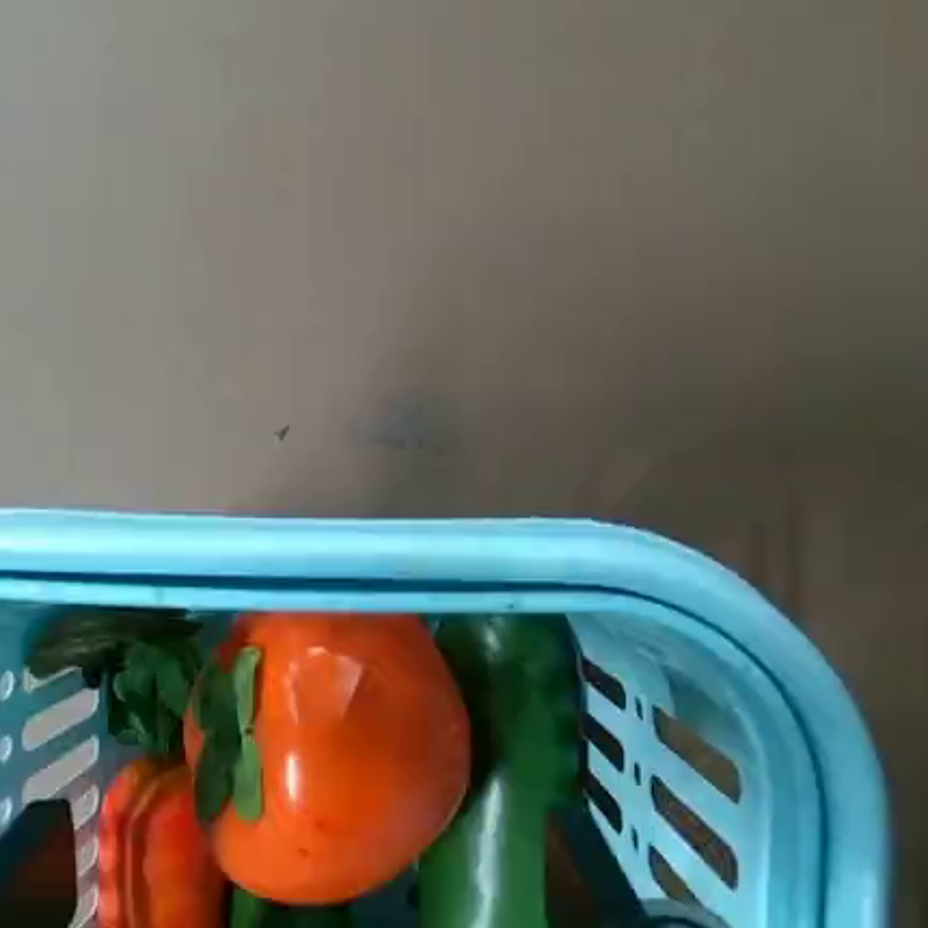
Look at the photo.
If a detector's box slid from the long orange-red vegetable at (158, 875) onto the tomato at (361, 721) by mistake, did it slide left or right?
[A] left
[B] right

[B] right

To line the long orange-red vegetable at (158, 875) up horizontally with the tomato at (361, 721) in the image, which way should it not slide, left or right?
[A] left
[B] right

[A] left

